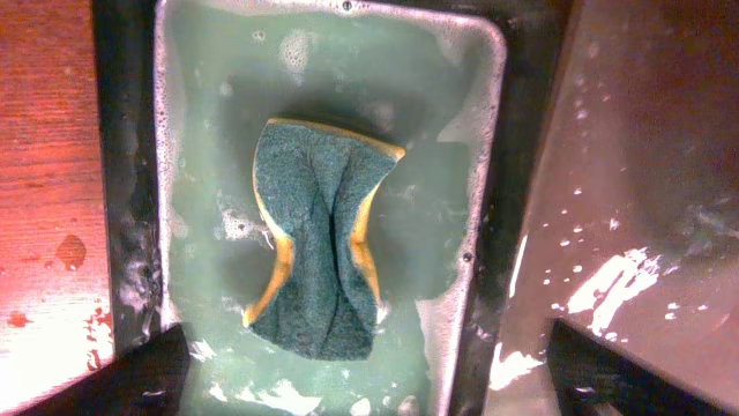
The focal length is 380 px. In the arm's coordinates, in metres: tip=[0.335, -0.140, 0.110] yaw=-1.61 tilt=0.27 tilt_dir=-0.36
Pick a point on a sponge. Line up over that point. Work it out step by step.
Sponge: pixel (318, 237)
Going straight down, the gripper lands at: (351, 239)
Error right in the picture ≈ -0.016 m
Error up in the picture ≈ 0.001 m
Picture right, in the arm's axes = (cos(yaw), sin(yaw)) = (cos(-1.61), sin(-1.61)) = (-0.039, -0.999)
Picture up, in the arm's axes = (-sin(yaw), cos(yaw)) = (0.999, -0.039)
Move = error right × picture right + error up × picture up = -0.016 × (-0.039, -0.999) + 0.001 × (0.999, -0.039) = (0.002, 0.016) m
Target = tip + move = (0.335, -0.140) + (0.002, 0.016) = (0.337, -0.124) m
Distance to move = √(0.002² + 0.016²) = 0.016 m
Lined up already (within 0.02 m)? 0.016 < 0.02, so yes
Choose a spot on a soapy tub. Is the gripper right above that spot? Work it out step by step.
Soapy tub: pixel (500, 68)
Going straight down, the gripper lands at: (351, 239)
Error right in the picture ≈ 0.080 m
Error up in the picture ≈ 0.086 m
Picture right, in the arm's axes = (cos(yaw), sin(yaw)) = (cos(-1.61), sin(-1.61)) = (-0.039, -0.999)
Picture up, in the arm's axes = (-sin(yaw), cos(yaw)) = (0.999, -0.039)
Move = error right × picture right + error up × picture up = 0.080 × (-0.039, -0.999) + 0.086 × (0.999, -0.039) = (0.083, -0.083) m
Target = tip + move = (0.335, -0.140) + (0.083, -0.083) = (0.418, -0.223) m
Distance to move = √(0.083² + (-0.083)²) = 0.117 m
Lined up (within 0.02 m)? 0.117 ≥ 0.02, so no
